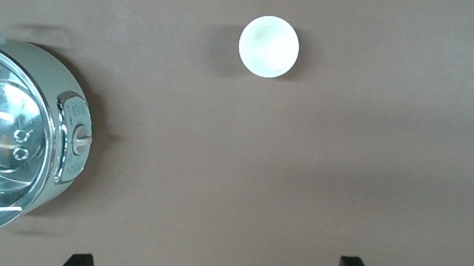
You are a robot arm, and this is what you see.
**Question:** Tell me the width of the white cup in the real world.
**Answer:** 0.076 m

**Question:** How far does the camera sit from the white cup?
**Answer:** 0.555 m

